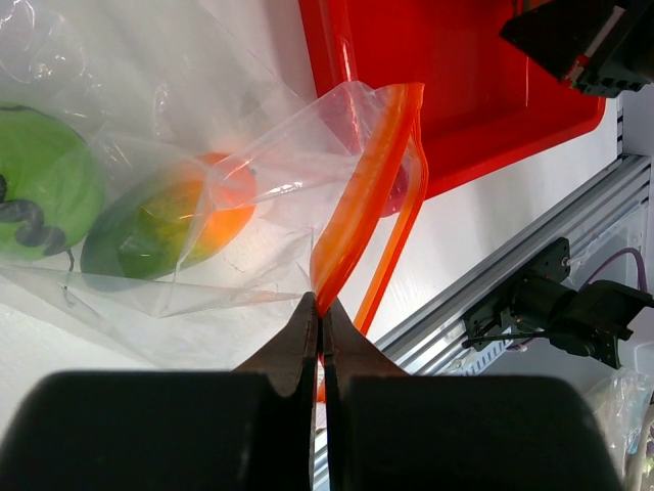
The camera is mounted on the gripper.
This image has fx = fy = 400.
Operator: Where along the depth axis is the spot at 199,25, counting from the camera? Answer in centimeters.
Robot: 26.9 cm
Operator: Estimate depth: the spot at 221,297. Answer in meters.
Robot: 0.323 m
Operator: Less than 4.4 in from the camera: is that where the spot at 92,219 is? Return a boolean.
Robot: False
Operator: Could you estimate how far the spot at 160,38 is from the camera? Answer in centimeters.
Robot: 26.0 cm
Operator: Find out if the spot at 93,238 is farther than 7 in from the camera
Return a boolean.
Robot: True
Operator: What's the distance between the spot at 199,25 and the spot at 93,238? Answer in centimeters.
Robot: 16.1 cm
